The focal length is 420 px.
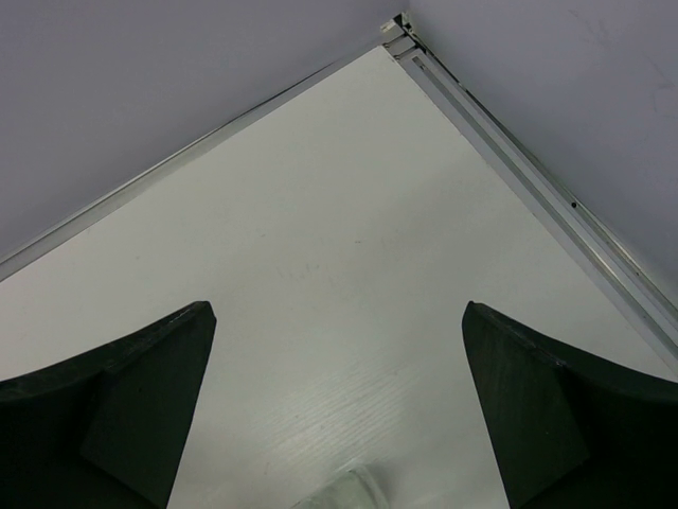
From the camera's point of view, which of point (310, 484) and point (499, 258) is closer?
point (310, 484)

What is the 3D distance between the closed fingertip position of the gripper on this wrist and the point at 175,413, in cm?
6.0

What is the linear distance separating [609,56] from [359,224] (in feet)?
0.932

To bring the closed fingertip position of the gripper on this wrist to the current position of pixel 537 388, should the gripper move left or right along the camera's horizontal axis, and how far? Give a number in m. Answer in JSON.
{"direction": "right", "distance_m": 0.043}

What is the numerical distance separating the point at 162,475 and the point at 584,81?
1.474 feet

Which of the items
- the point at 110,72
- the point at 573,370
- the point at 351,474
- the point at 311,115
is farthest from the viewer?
the point at 311,115

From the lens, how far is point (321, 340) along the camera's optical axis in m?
0.458

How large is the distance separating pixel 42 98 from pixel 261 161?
25.6 centimetres

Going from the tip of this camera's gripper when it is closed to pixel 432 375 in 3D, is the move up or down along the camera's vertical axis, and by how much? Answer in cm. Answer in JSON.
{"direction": "down", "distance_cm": 10.3}

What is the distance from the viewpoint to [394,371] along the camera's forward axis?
430 mm

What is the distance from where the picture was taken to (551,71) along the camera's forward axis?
0.415 m

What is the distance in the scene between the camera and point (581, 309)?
16.21 inches

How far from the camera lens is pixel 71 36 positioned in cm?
43.3

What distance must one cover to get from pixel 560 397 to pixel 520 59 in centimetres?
46.3

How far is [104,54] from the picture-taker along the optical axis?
1.520 feet

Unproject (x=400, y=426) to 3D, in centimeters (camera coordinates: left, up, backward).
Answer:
(-6.5, -17.2, -41.0)

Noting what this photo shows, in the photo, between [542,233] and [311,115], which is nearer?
[542,233]

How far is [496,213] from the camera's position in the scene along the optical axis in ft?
1.526

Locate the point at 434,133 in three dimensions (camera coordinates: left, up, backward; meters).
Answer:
(-0.124, 0.149, -0.518)

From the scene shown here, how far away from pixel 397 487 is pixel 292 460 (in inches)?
4.21

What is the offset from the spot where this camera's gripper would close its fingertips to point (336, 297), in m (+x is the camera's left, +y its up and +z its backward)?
(-0.001, -0.030, -0.324)

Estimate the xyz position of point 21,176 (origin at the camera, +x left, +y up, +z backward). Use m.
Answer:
(0.403, 0.098, -0.530)

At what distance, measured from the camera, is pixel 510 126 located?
1.723 ft

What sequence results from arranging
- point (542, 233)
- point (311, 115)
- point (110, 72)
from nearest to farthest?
point (542, 233) → point (110, 72) → point (311, 115)

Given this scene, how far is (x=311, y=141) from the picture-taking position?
0.555 meters

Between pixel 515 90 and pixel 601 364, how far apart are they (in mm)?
478

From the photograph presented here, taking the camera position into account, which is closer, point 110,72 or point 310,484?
point 310,484
